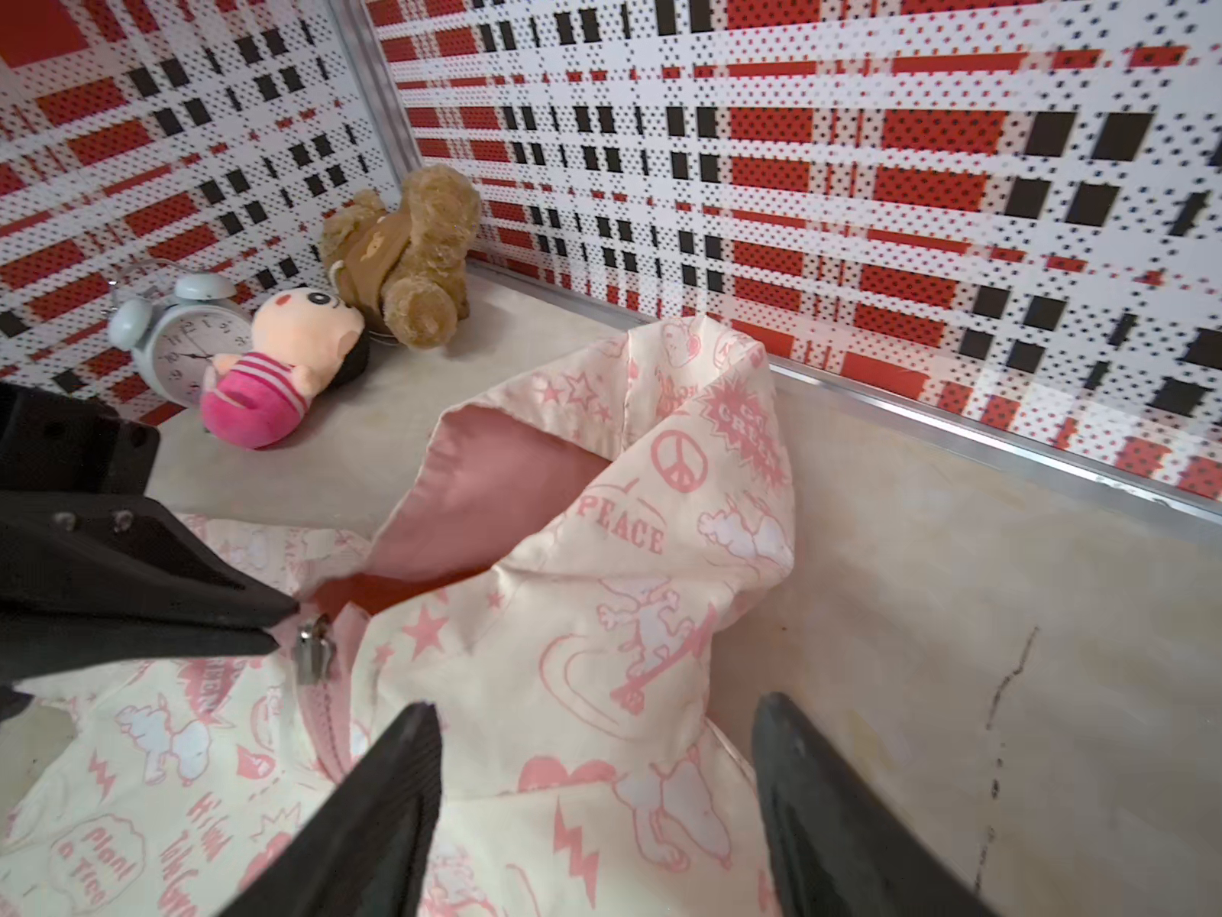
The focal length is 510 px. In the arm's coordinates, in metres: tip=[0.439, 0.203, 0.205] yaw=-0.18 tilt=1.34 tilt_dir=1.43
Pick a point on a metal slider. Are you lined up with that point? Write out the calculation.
Metal slider: at (312, 646)
Where the gripper would land if lowered vertically: (638, 882)
Offset right in the picture ≈ -0.091 m
Offset up in the picture ≈ 0.043 m
Picture right, in the arm's axes = (cos(yaw), sin(yaw)) = (cos(-0.18), sin(-0.18)) = (0.984, -0.179)
Picture up, in the arm's axes = (-sin(yaw), cos(yaw)) = (0.179, 0.984)
Move = offset right × picture right + offset up × picture up = -0.091 × (0.984, -0.179) + 0.043 × (0.179, 0.984) = (-0.082, 0.059) m
Goal = tip + move = (0.439, 0.203) + (-0.082, 0.059) = (0.357, 0.262) m
Length of the move = √((-0.082)² + 0.059²) = 0.101 m
Lined up (within 0.02 m)? 0.101 ≥ 0.02, so no
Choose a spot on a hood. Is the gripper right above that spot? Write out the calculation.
Hood: at (684, 445)
Where the gripper would land if lowered vertically: (638, 882)
Offset right in the picture ≈ 0.035 m
Offset up in the picture ≈ 0.153 m
Picture right, in the arm's axes = (cos(yaw), sin(yaw)) = (cos(-0.18), sin(-0.18)) = (0.984, -0.179)
Picture up, in the arm's axes = (-sin(yaw), cos(yaw)) = (0.179, 0.984)
Move = offset right × picture right + offset up × picture up = 0.035 × (0.984, -0.179) + 0.153 × (0.179, 0.984) = (0.062, 0.144) m
Goal = tip + move = (0.439, 0.203) + (0.062, 0.144) = (0.501, 0.347) m
Length of the move = √(0.062² + 0.144²) = 0.157 m
Lined up (within 0.02 m)? 0.157 ≥ 0.02, so no
